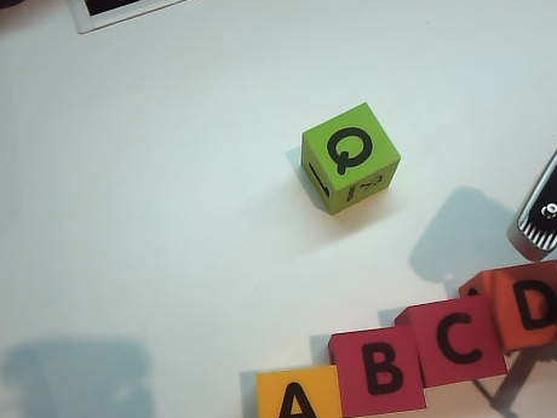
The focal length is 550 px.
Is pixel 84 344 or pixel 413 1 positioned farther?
pixel 413 1

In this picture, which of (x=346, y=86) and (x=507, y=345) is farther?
(x=346, y=86)

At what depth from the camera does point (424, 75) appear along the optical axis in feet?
1.51

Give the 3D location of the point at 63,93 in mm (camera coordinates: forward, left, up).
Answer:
(464, 176, 94)

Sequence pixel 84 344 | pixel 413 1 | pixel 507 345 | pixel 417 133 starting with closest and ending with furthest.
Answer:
pixel 507 345 < pixel 84 344 < pixel 417 133 < pixel 413 1

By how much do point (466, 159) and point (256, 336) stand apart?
21.3 cm

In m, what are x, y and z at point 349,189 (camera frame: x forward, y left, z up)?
(0.384, -0.050, 0.014)

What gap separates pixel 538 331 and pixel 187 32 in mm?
360

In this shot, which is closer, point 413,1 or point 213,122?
point 213,122

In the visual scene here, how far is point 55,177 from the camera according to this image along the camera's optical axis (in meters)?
0.44

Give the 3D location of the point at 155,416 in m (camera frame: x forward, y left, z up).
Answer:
(0.372, 0.084, -0.142)

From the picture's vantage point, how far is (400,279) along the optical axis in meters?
0.40

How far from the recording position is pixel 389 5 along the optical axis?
0.48 meters

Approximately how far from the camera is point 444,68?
461 millimetres

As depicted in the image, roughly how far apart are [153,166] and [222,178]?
0.06 meters

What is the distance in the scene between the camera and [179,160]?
44.0 centimetres

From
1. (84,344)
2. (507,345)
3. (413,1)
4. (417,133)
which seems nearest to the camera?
(507,345)

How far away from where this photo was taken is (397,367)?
0.33 metres

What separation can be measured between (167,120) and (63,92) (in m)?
0.09

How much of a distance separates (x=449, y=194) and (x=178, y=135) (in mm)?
219

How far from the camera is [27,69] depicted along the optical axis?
1.551ft

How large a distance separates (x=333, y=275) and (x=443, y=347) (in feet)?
0.33

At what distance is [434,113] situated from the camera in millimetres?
447
